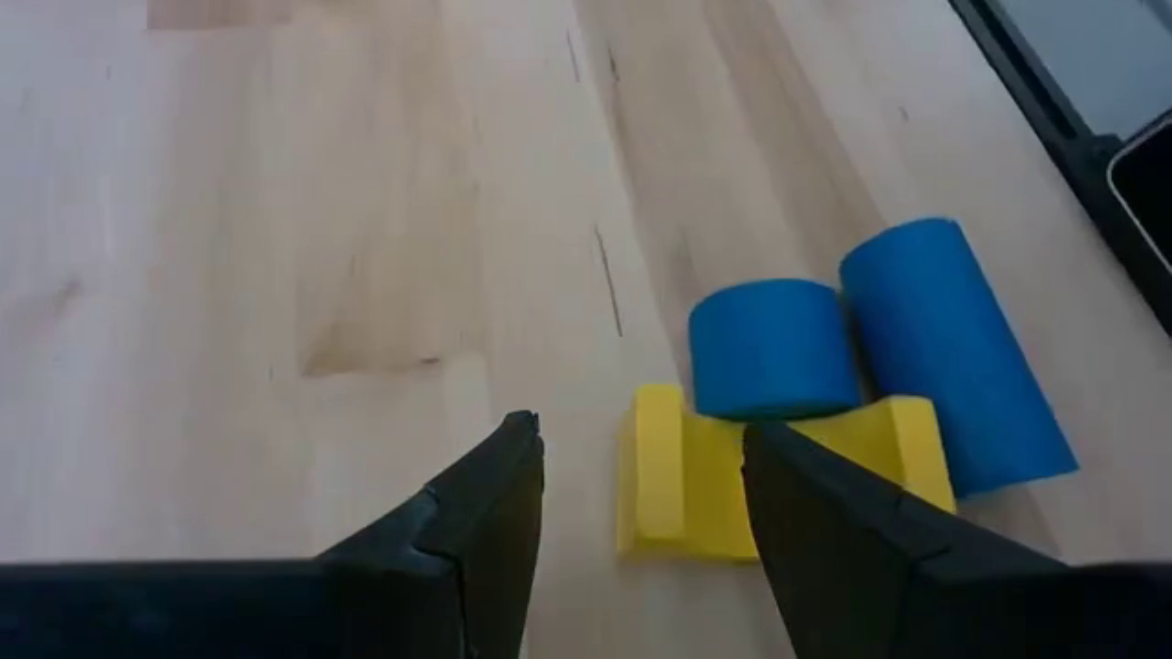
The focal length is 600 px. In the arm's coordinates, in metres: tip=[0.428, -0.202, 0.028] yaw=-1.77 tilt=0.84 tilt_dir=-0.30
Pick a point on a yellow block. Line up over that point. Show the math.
Yellow block: at (715, 496)
Spot straight below the gripper: (641, 445)
Gap right in the picture ≈ 0.018 m
Gap up in the picture ≈ -0.005 m
Picture right, in the arm's axes = (cos(yaw), sin(yaw)) = (cos(-1.77), sin(-1.77)) = (-0.198, -0.980)
Picture up, in the arm's axes = (-sin(yaw), cos(yaw)) = (0.980, -0.198)
Move = gap right × picture right + gap up × picture up = 0.018 × (-0.198, -0.980) + (-0.005) × (0.980, -0.198) = (-0.008, -0.017) m
New position = tip + move = (0.428, -0.202) + (-0.008, -0.017) = (0.420, -0.219) m
Distance to move = √((-0.008)² + (-0.017)²) = 0.019 m
Lined up to begin with (within 0.02 m)? 0.019 < 0.02, so yes
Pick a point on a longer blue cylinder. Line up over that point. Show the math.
Longer blue cylinder: at (954, 352)
Spot straight below the gripper: (641, 445)
Gap right in the picture ≈ 0.069 m
Gap up in the picture ≈ 0.022 m
Picture right, in the arm's axes = (cos(yaw), sin(yaw)) = (cos(-1.77), sin(-1.77)) = (-0.198, -0.980)
Picture up, in the arm's axes = (-sin(yaw), cos(yaw)) = (0.980, -0.198)
Move = gap right × picture right + gap up × picture up = 0.069 × (-0.198, -0.980) + 0.022 × (0.980, -0.198) = (0.008, -0.072) m
New position = tip + move = (0.428, -0.202) + (0.008, -0.072) = (0.436, -0.274) m
Distance to move = √(0.008² + (-0.072)²) = 0.072 m
Lined up to begin with (within 0.02 m)? 0.072 ≥ 0.02, so no
